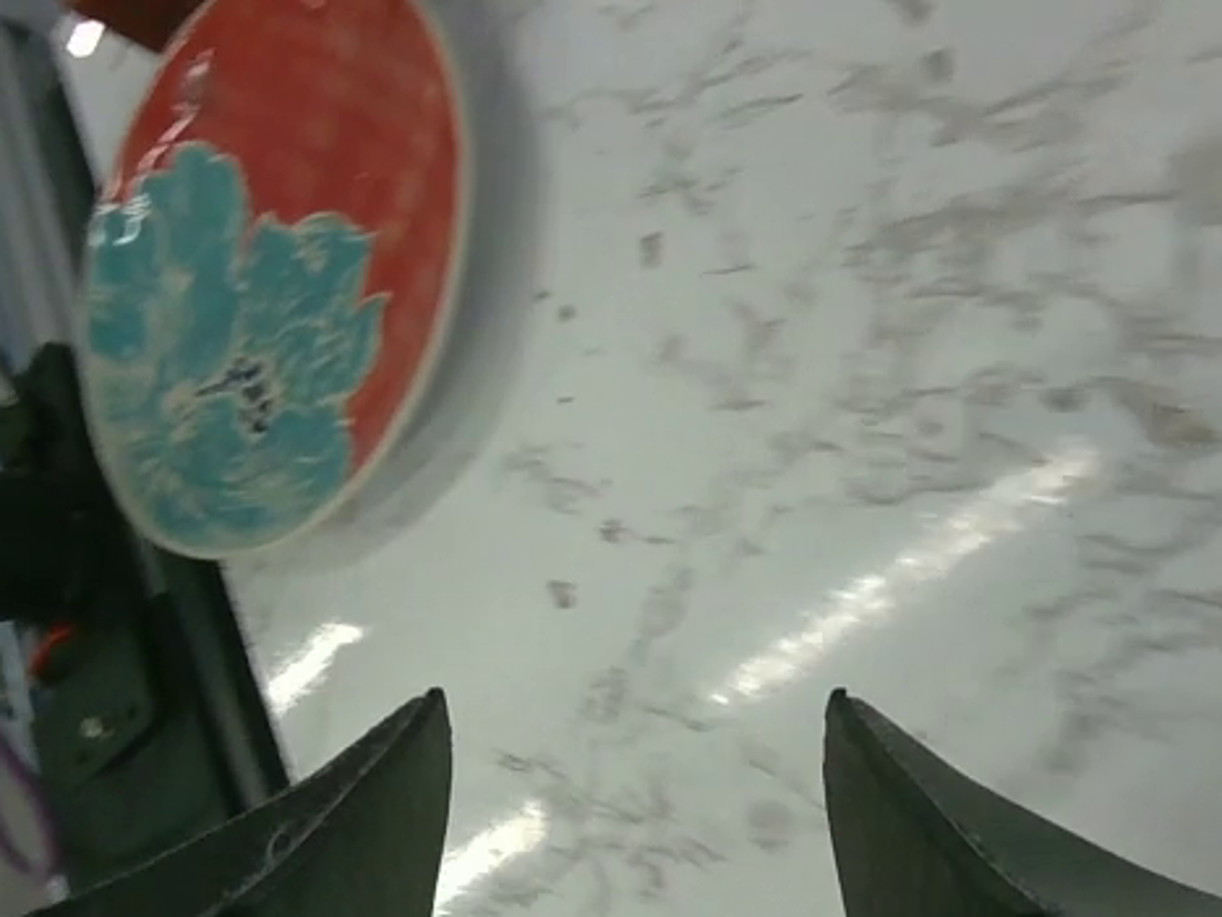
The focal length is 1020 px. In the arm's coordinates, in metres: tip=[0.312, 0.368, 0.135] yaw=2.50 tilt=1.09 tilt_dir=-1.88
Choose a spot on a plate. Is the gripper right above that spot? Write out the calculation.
Plate: at (275, 239)
Spot straight below the gripper: (893, 720)
Error right in the image ≈ -0.227 m
Error up in the image ≈ 0.179 m
Image right, in the arm's axes = (cos(yaw), sin(yaw)) = (cos(2.50), sin(2.50)) = (-0.801, 0.598)
Image up, in the arm's axes = (-sin(yaw), cos(yaw)) = (-0.598, -0.801)
Move = error right × image right + error up × image up = -0.227 × (-0.801, 0.598) + 0.179 × (-0.598, -0.801) = (0.075, -0.279) m
New position = tip + move = (0.312, 0.368) + (0.075, -0.279) = (0.387, 0.089) m
Distance to move = √(0.075² + (-0.279)²) = 0.289 m
Lined up (within 0.02 m)? 0.289 ≥ 0.02, so no
